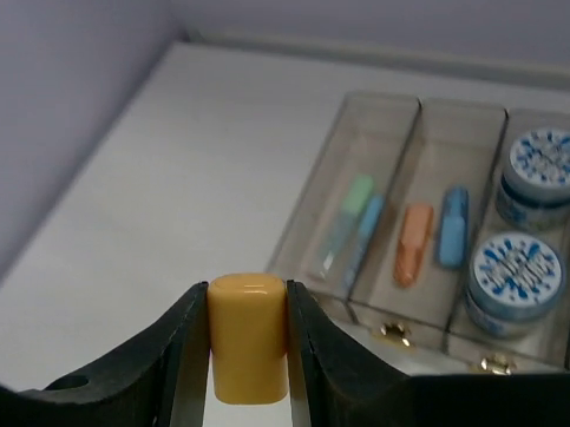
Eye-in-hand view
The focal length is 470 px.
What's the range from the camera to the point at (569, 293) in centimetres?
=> ~36.5 centimeters
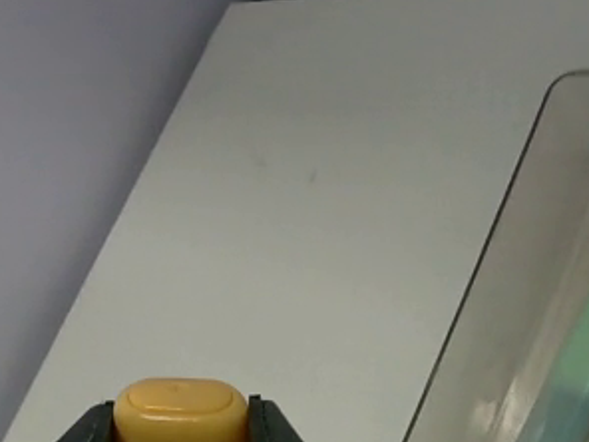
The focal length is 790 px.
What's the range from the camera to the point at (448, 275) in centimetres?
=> ~39.7 centimeters
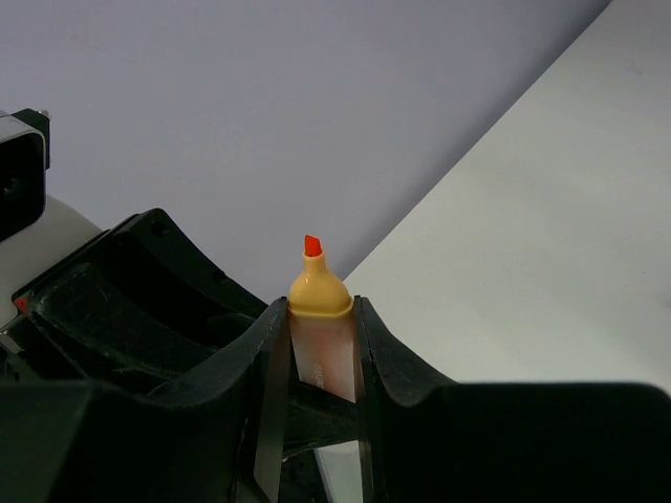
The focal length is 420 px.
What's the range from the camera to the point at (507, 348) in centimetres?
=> ~39.0 centimeters
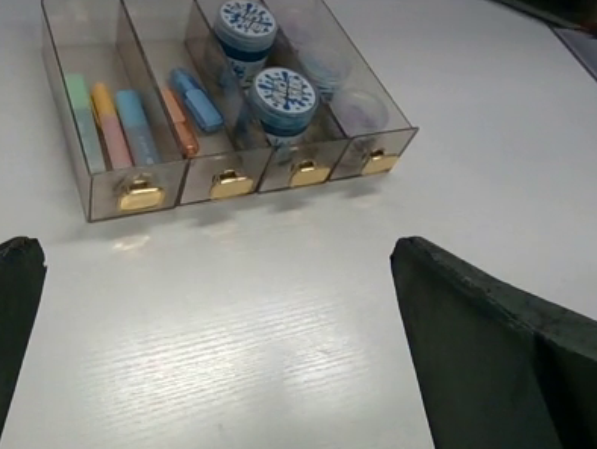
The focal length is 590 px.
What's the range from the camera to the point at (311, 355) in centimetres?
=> ~48.0 centimeters
